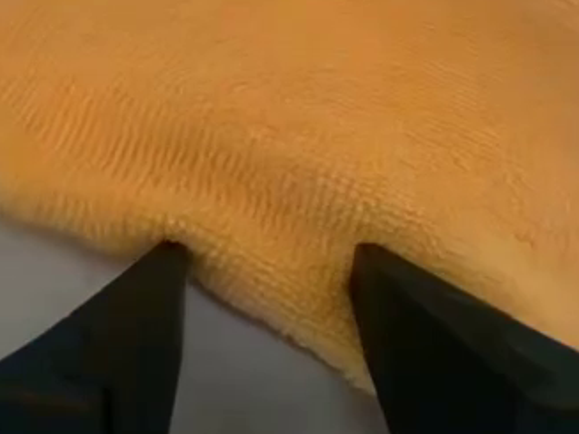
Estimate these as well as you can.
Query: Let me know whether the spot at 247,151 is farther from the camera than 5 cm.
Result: Yes
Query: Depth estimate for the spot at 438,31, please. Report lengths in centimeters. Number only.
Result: 13
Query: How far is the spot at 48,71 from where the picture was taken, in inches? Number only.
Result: 4
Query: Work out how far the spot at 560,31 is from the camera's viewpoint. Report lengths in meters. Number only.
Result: 0.13
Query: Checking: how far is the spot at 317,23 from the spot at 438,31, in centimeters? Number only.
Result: 3
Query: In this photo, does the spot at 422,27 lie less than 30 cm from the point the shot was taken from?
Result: Yes
